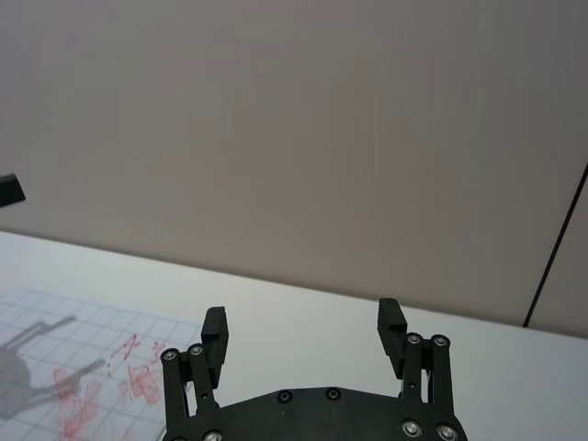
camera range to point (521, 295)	382 millimetres.
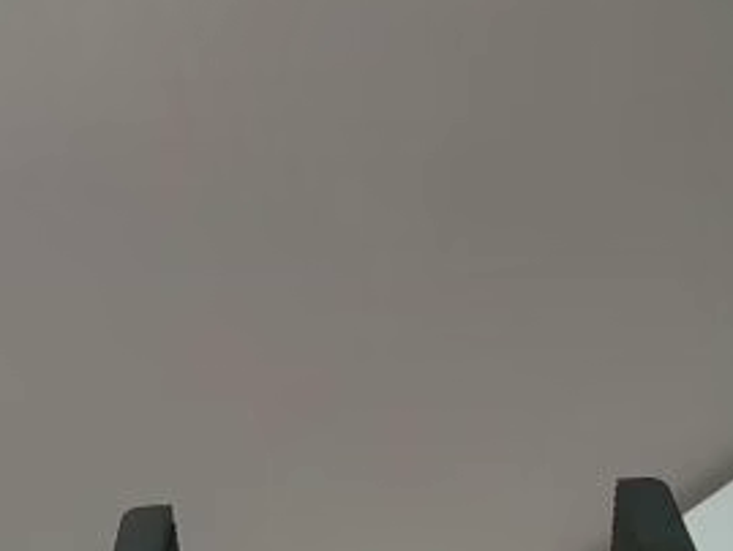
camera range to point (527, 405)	429 millimetres.
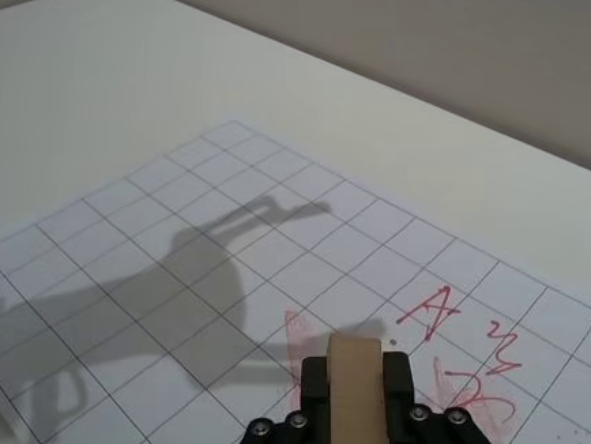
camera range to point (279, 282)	274 millimetres.
